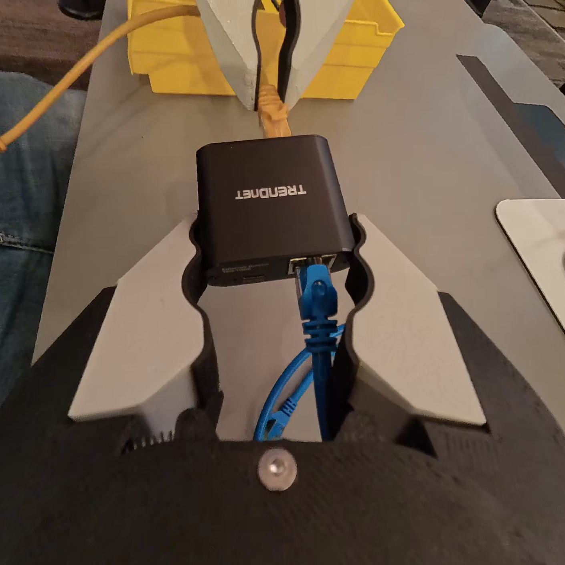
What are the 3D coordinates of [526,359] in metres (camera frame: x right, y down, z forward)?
(0.219, 0.065, 0.305)

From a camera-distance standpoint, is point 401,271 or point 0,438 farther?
point 401,271

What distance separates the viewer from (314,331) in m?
0.105

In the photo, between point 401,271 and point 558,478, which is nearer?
point 558,478

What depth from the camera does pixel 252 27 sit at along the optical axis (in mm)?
111

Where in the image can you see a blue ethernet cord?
(317, 300)

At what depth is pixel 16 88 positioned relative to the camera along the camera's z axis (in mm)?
310

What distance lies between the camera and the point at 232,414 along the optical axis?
236 millimetres

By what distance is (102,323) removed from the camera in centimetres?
8.0

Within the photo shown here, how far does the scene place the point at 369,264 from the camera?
101 mm

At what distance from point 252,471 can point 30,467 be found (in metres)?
0.037

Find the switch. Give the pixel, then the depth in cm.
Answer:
[265,195], 11.1 cm

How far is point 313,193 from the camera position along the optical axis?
112 mm

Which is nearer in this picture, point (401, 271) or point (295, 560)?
point (295, 560)

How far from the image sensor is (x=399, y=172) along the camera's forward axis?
0.378 metres

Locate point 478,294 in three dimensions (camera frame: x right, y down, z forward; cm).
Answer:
(19.2, 0.8, 32.4)

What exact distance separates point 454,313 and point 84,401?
8.7 cm

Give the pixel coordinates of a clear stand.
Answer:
(557, 279)

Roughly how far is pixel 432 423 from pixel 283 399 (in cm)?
19.3
